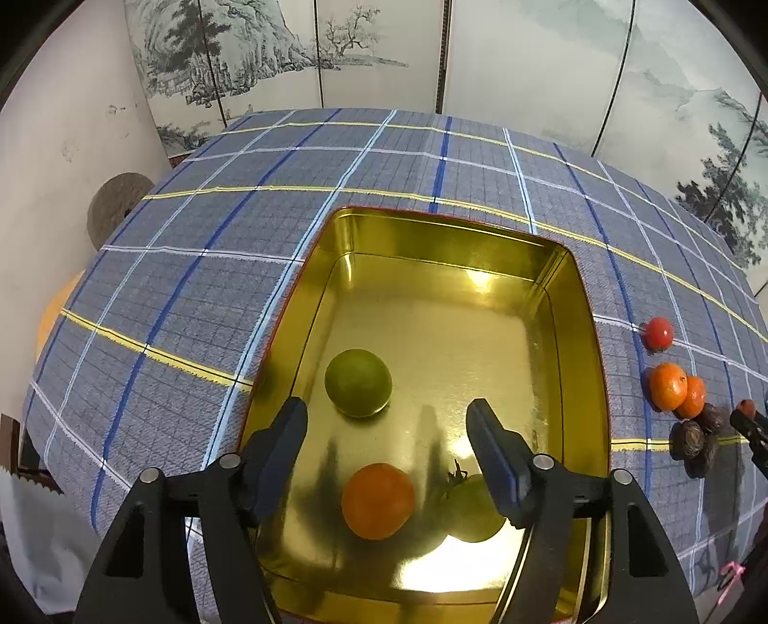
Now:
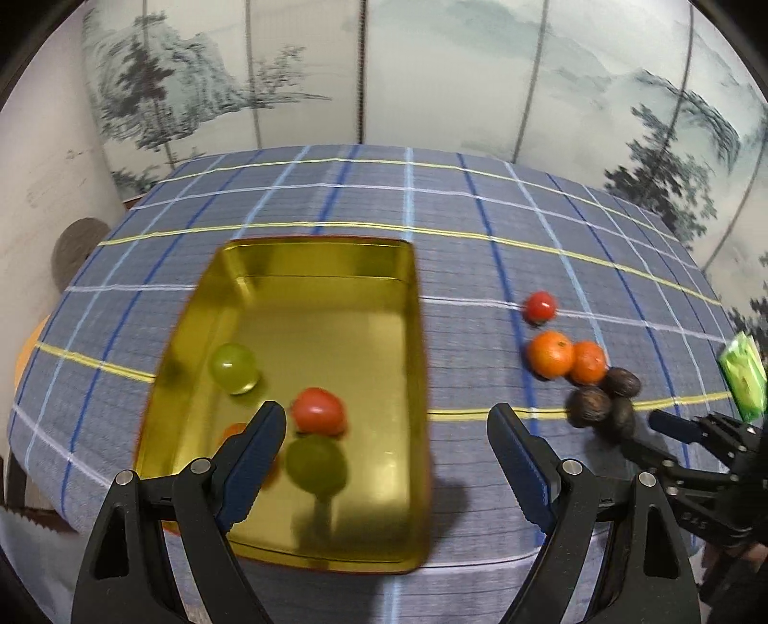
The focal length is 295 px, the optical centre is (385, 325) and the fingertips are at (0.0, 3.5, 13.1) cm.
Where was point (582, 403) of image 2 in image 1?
[686, 438]
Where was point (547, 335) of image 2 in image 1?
[670, 368]
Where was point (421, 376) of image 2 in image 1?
[603, 404]
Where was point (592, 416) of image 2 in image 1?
[692, 452]
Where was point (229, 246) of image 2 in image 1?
[342, 214]
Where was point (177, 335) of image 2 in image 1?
[280, 323]
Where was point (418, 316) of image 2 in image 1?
[594, 336]
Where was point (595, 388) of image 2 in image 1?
[695, 423]
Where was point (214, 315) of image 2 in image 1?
[317, 299]
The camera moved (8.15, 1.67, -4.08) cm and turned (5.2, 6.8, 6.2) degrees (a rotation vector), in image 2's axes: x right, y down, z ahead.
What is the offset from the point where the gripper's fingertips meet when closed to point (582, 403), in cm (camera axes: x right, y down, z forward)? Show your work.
Same point in image 1: (686, 438)
Lens distortion: too large to triangulate
Depth ≈ 18.8 cm
Right of the camera ≈ 15.5 cm
Down from the camera ≈ 6.2 cm
Offset = (right, down, depth) − fingertips = (15.5, 6.2, 18.8) − (0.0, 3.5, 13.1) = (15.5, 2.7, 5.7) cm
Between the fingers? no
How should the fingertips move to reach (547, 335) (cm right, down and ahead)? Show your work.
Same point in image 1: (670, 368)
Lens distortion: too large to triangulate
Depth ≈ 21.1 cm
Right of the camera ≈ 13.0 cm
Down from the camera ≈ 0.9 cm
Offset = (right, down, depth) − fingertips = (13.0, 0.9, 21.1) − (0.0, 3.5, 13.1) = (13.0, -2.6, 8.0) cm
Between the fingers? no
